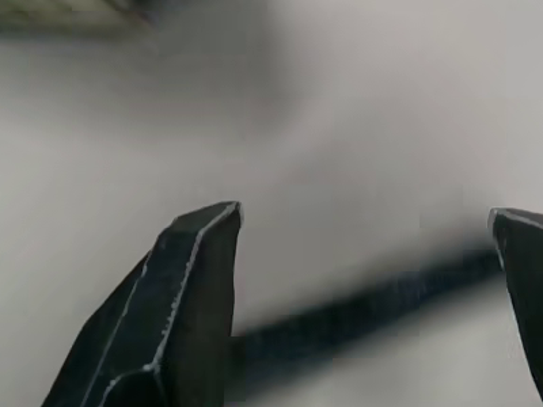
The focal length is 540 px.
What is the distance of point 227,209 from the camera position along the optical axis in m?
0.09

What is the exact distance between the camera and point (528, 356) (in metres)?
0.08

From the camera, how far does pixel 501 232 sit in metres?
0.10

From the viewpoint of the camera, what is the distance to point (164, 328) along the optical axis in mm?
64

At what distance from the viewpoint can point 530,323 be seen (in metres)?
0.08

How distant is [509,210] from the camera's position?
9.7 cm

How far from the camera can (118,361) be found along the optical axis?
0.06 metres

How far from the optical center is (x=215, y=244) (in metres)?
0.08

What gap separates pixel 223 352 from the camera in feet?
0.27

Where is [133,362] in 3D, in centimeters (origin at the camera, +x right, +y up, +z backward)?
(-1.5, -1.7, -6.2)
